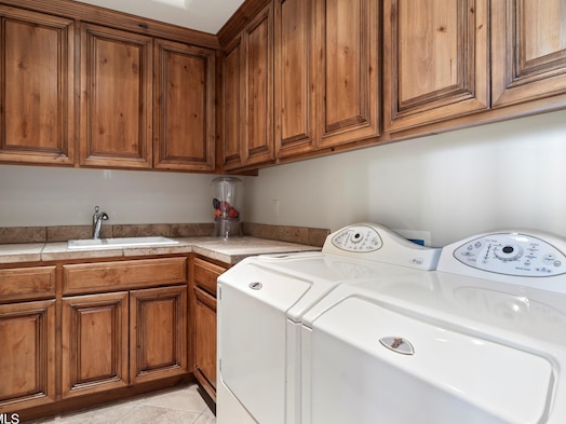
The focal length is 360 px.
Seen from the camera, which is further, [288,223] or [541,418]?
[288,223]

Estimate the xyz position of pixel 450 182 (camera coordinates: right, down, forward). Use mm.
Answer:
(654, -113, 1393)

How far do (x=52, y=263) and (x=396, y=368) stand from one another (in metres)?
1.93

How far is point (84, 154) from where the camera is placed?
2291 millimetres

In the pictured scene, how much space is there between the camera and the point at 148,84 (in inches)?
96.8

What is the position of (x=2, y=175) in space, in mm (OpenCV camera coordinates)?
(-1781, -234, 2312)

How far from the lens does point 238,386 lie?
1295mm

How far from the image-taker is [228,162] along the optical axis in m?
2.59

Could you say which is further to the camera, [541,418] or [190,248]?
[190,248]

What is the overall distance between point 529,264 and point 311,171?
1.36m

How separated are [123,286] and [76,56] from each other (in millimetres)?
1458

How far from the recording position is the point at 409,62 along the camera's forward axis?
124 cm

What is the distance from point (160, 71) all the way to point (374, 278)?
215cm

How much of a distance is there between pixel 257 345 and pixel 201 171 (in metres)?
1.73

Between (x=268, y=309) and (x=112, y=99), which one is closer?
(x=268, y=309)

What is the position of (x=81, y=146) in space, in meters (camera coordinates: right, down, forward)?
(-1.27, -0.41, 2.28)

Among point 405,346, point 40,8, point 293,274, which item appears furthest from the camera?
point 40,8

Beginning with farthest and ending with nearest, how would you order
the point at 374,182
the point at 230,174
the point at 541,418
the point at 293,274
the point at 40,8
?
the point at 230,174, the point at 40,8, the point at 374,182, the point at 293,274, the point at 541,418

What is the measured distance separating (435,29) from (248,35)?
142 cm

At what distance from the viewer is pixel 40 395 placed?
1.91m

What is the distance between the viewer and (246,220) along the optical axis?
295cm

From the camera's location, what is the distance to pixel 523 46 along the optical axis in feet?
3.06

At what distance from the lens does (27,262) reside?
1.89 metres
